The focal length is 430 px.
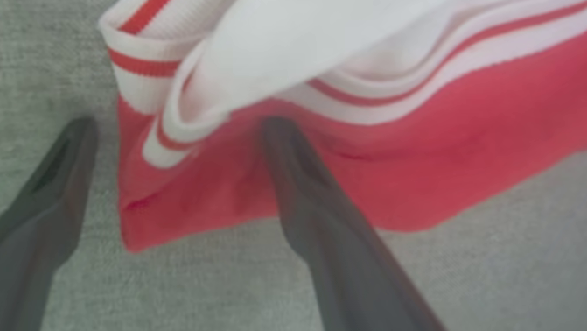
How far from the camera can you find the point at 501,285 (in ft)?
0.56

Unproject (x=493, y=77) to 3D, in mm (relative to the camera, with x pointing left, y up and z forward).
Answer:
(-51, 23, 119)

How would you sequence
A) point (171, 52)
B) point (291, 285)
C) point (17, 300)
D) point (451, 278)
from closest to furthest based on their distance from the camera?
point (17, 300) → point (171, 52) → point (291, 285) → point (451, 278)

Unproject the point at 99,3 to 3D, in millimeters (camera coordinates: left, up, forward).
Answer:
(38, 32, 77)

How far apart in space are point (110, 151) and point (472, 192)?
0.11 meters

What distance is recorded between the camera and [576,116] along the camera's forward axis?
0.14 metres

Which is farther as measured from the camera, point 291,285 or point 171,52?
point 291,285

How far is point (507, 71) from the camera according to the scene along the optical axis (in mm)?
120

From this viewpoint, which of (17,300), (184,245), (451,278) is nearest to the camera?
(17,300)

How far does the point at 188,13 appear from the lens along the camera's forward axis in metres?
0.08

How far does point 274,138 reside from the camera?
0.09m

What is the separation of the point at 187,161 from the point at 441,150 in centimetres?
7.2

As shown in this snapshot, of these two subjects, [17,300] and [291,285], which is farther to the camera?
[291,285]

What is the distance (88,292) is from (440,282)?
0.11 meters

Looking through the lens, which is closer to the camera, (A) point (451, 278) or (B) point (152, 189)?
(B) point (152, 189)

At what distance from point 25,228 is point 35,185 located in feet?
0.03

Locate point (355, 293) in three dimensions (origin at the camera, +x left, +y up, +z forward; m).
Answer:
(-0.009, -0.019, 0.072)

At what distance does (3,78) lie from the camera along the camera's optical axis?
0.07 m

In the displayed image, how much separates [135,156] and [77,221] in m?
0.02

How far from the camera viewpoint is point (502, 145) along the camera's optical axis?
0.14m

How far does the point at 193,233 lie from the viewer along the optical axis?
0.11 m

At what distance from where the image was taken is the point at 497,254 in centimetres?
16.3
